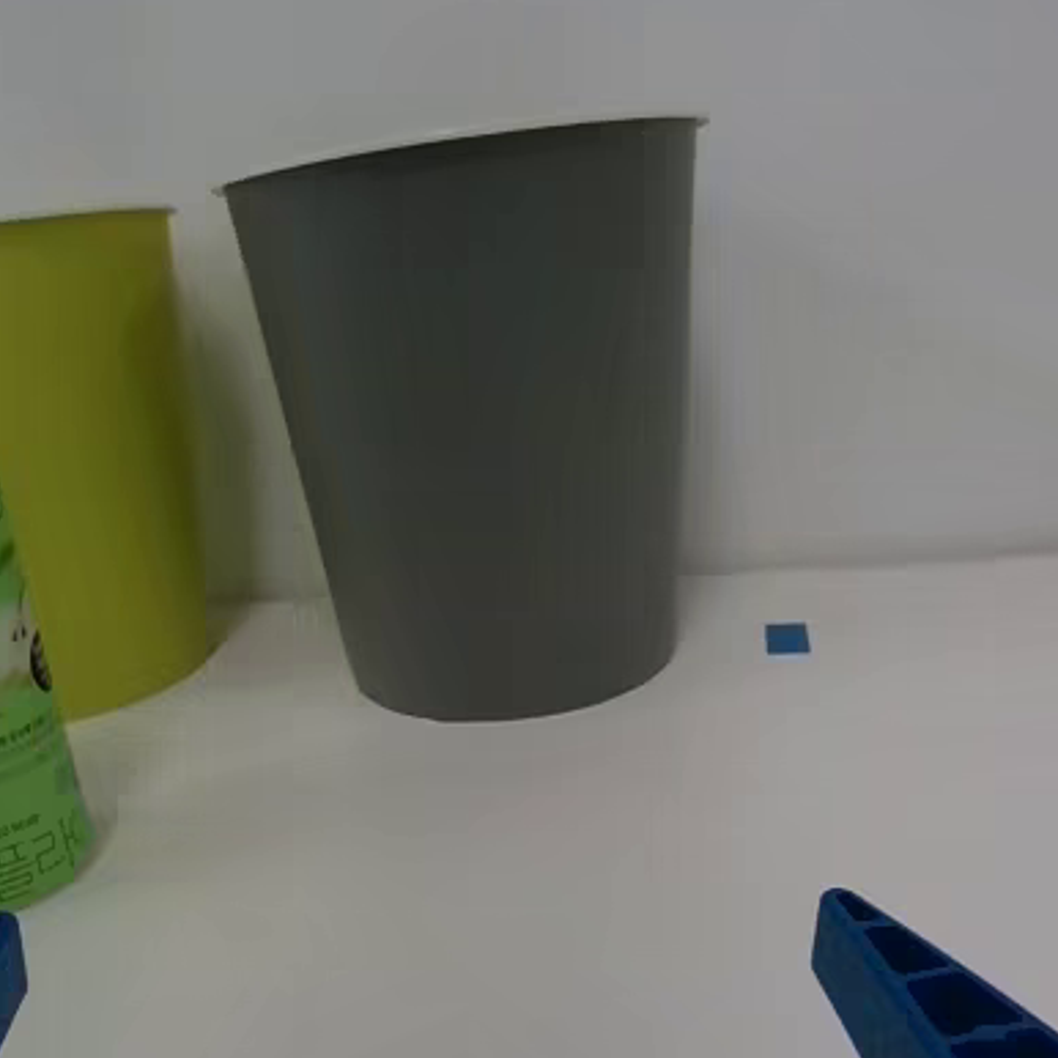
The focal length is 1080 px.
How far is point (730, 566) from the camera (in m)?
0.607
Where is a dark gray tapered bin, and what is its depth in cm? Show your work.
Pixel: (486, 404)
Endpoints: (460, 141), (542, 711)
Size in the image = √((542 - 460)² + (711 - 141)²) = 576 px
Physical size ≈ 22.5 cm
Distance from the camera = focal length · physical size / size in the image = 1080 · 22.5 / 576 = 42.2 cm
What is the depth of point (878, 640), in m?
0.489
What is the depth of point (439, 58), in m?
0.534
